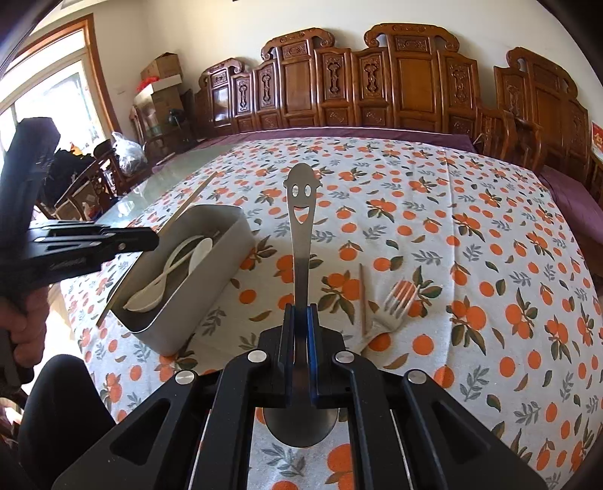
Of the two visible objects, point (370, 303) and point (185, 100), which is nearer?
point (370, 303)

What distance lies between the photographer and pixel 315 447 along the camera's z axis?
0.431 feet

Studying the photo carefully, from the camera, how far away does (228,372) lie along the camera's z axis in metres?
0.068

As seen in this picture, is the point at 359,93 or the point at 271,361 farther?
the point at 359,93

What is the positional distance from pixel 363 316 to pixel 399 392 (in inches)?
5.94

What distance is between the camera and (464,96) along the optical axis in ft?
2.415

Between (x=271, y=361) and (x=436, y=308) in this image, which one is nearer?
(x=271, y=361)

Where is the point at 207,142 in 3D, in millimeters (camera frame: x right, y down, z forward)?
(-717, -869, 1548)

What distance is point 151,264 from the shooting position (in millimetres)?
283

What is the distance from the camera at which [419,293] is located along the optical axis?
0.216 m

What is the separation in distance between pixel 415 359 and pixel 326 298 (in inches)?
4.29

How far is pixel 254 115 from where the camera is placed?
1.414 meters

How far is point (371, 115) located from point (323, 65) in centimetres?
43.6

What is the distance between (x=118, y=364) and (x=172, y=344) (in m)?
0.110

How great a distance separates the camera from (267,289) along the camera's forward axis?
0.258 metres

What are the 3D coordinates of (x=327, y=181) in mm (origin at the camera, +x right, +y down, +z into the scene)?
(52, -140, 425)

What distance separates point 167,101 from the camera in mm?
1452

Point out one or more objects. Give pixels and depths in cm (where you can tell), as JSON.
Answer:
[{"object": "metal spoon", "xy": [301, 210]}, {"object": "chopstick", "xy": [362, 297], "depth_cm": 22.8}, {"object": "box", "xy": [214, 271], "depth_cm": 25.0}, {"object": "metal fork", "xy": [396, 301], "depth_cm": 21.5}]
